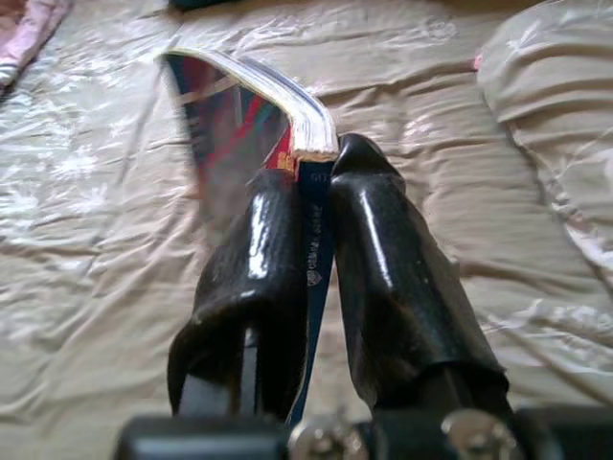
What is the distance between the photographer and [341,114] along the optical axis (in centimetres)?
60.6

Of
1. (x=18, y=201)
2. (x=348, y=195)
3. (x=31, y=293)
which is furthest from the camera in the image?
(x=18, y=201)

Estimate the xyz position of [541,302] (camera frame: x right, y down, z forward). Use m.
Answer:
(0.227, 0.072, 0.360)

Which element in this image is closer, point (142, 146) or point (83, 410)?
point (83, 410)

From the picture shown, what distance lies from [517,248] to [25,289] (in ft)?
1.91

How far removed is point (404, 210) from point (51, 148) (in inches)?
30.26

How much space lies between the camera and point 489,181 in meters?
0.47

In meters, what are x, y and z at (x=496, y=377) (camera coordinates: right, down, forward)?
(0.036, 0.028, 0.069)

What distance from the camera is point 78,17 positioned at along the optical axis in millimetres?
1015

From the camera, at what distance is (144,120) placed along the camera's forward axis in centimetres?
67.8

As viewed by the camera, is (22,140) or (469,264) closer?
(469,264)

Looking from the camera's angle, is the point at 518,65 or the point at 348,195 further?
the point at 518,65

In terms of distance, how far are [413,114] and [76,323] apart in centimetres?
53.0

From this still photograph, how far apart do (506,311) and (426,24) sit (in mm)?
590

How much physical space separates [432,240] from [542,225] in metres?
0.42

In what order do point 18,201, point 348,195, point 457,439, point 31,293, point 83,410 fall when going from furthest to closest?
point 18,201 → point 31,293 → point 83,410 → point 348,195 → point 457,439

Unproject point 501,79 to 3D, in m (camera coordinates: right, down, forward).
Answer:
(0.264, -0.195, 0.502)

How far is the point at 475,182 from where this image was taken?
47.6 centimetres

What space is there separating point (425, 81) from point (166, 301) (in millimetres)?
511

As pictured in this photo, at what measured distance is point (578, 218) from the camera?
14.96 inches

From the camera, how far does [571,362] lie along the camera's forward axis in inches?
12.60

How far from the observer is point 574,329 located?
0.34m

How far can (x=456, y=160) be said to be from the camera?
50.6cm
